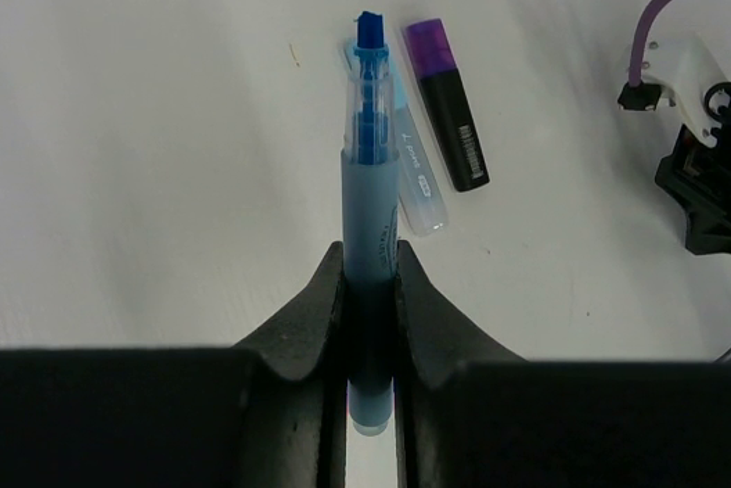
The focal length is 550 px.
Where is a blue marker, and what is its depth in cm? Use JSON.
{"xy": [370, 158], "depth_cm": 10.3}
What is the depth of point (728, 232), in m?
0.385
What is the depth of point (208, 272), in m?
0.255
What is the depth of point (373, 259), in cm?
11.2
